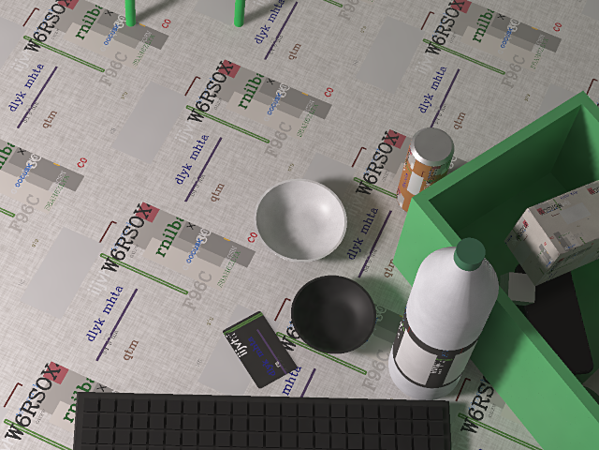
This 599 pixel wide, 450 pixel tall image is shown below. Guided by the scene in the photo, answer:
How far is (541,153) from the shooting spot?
1.833 meters

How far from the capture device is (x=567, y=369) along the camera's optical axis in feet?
5.312

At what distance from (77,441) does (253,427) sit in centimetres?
20.1

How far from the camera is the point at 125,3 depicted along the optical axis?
193.9cm

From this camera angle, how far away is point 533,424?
1.743 metres

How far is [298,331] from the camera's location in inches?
69.77

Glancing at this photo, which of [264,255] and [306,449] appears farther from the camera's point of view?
[264,255]

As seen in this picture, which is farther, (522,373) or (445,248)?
(522,373)

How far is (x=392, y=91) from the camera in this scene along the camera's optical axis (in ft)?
6.451

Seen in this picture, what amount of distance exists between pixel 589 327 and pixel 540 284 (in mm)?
89

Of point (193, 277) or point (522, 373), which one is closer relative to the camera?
point (522, 373)

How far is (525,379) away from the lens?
66.75 inches

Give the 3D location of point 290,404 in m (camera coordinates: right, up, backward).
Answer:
(-0.010, -0.208, -1.740)

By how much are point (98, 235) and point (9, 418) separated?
0.832 feet

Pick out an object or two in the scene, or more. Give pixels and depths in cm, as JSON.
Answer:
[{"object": "bottle", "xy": [443, 320], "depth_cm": 157.0}, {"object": "can", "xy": [424, 163], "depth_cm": 176.9}]

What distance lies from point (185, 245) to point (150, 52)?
0.285 m

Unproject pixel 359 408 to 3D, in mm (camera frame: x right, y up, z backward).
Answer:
(70, -213, -1744)

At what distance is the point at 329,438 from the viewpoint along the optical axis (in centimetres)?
172.8
